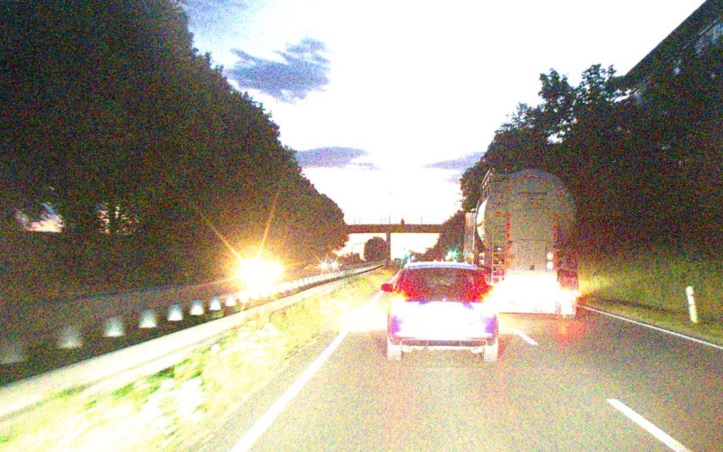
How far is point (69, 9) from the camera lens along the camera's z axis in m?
46.9

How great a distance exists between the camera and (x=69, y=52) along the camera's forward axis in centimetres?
4967

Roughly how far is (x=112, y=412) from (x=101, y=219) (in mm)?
51219

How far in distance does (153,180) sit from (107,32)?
33.1 feet

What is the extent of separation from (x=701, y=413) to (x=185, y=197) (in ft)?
201

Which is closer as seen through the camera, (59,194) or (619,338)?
(619,338)

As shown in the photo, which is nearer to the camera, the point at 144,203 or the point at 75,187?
the point at 75,187

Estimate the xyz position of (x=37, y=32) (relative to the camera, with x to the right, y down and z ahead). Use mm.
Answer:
(-12415, -7057, 42693)

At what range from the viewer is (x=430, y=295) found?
15.0 meters

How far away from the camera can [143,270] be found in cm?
6830

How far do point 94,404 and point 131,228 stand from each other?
6037 centimetres

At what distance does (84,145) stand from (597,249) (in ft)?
100

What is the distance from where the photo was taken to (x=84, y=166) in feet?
156

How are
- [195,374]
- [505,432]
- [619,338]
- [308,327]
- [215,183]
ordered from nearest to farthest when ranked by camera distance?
[505,432]
[195,374]
[308,327]
[619,338]
[215,183]

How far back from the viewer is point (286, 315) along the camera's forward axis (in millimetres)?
18986

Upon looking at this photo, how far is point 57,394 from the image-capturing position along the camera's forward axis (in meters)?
7.46

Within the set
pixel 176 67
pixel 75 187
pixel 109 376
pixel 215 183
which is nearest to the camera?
pixel 109 376

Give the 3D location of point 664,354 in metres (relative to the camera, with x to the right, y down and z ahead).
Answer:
(5.04, 2.04, 17.64)

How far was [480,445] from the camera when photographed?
8.86 m

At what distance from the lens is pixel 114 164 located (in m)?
53.3

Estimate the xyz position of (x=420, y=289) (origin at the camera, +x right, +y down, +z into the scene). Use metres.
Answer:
(0.83, 0.84, 15.01)

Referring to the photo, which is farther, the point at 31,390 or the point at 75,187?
the point at 75,187

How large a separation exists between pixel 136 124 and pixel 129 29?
497cm
